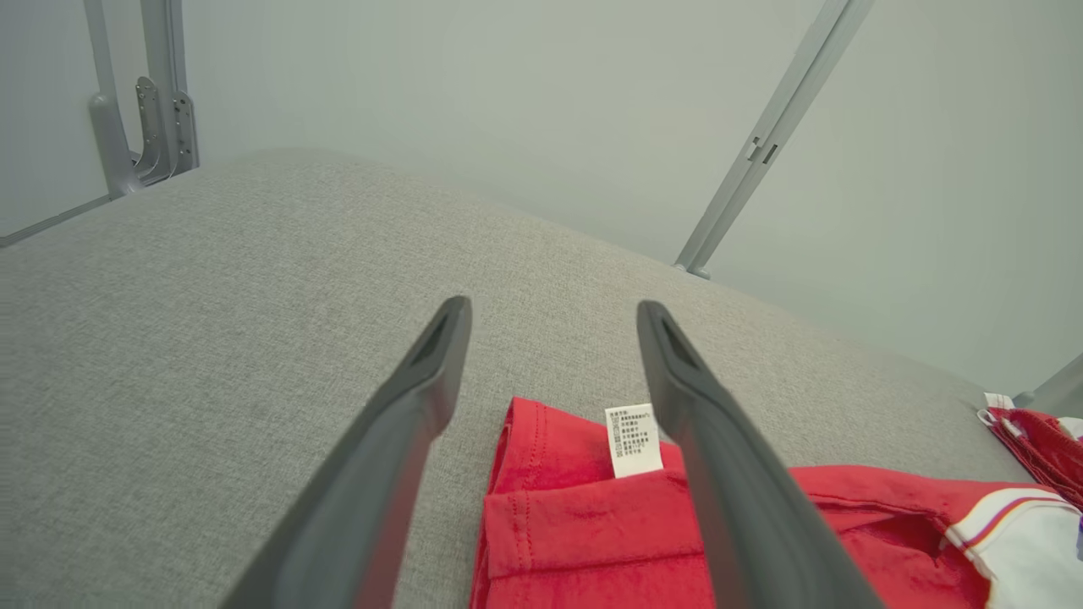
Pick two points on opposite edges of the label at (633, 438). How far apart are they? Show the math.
Actual size ≈ 3.2 cm
Opposite edges: (629, 405), (639, 473)
Size in pixels = √((639 − 629)² + (473 − 405)²) = 69 px
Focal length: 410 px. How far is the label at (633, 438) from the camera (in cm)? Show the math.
Distance = focal length × actual size ÷ size in pixels = 410 × 3.2 ÷ 69 = 19.0 cm
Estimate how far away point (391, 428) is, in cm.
6.9
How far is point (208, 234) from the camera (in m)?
0.27
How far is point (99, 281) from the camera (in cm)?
21.2
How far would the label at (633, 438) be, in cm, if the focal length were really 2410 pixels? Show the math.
Distance = focal length × actual size ÷ size in pixels = 2410 × 3.2 ÷ 69 = 111.8 cm
